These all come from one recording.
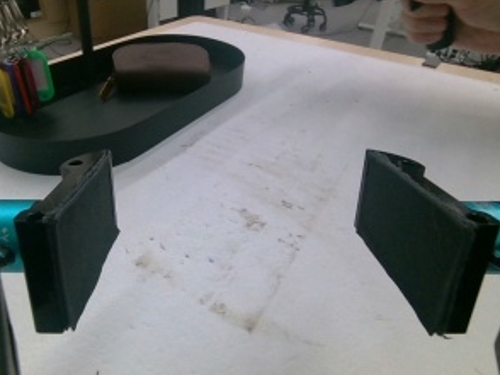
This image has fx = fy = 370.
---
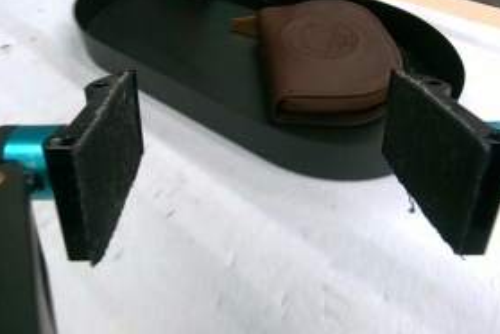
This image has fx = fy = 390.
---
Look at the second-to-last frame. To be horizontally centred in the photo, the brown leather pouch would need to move right.
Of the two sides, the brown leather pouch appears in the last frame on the right.
